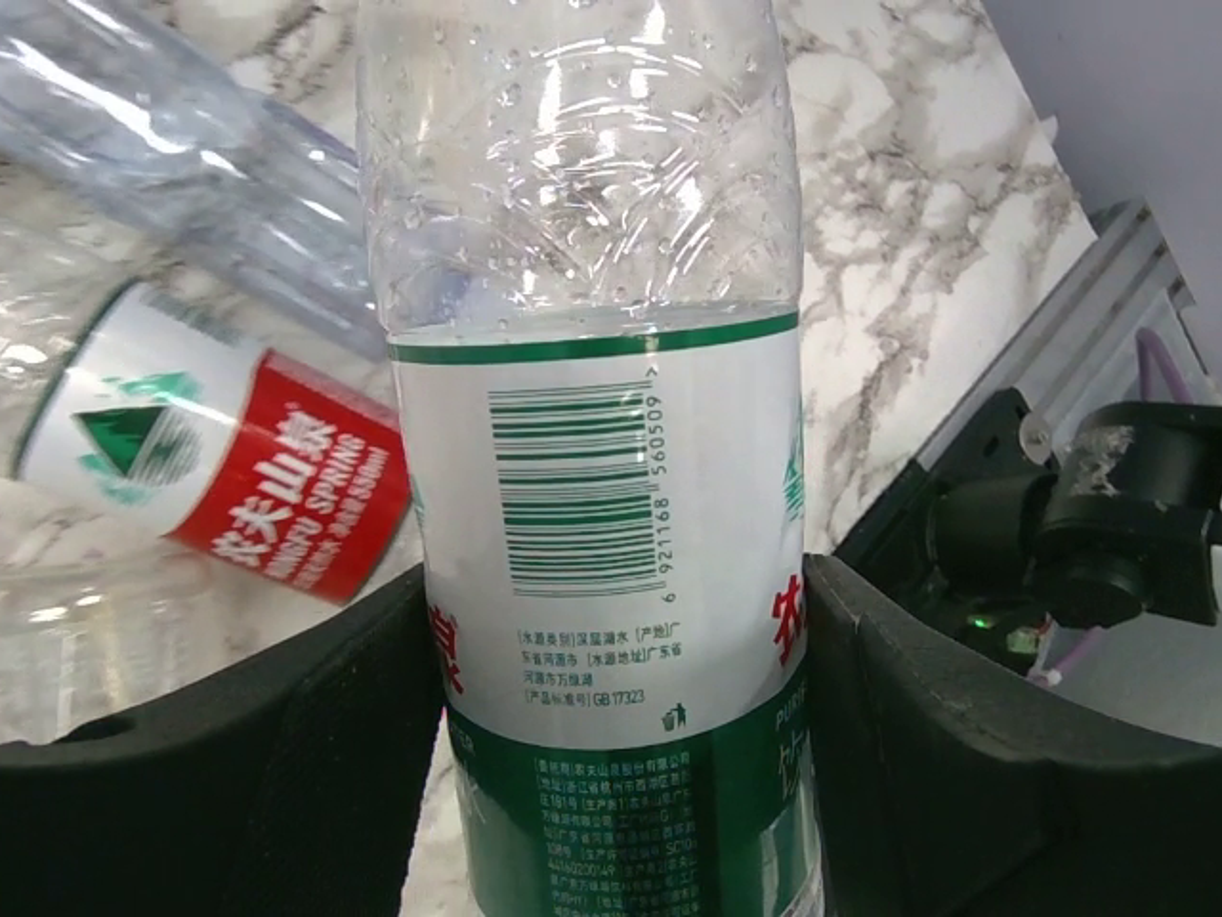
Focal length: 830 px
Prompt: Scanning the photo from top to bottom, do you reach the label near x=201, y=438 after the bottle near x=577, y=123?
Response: yes

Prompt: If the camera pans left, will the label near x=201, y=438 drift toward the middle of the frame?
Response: yes

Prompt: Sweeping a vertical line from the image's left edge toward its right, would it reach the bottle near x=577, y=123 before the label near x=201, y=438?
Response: no

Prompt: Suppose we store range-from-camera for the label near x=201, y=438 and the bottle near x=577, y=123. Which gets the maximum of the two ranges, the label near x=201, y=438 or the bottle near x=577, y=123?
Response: the label

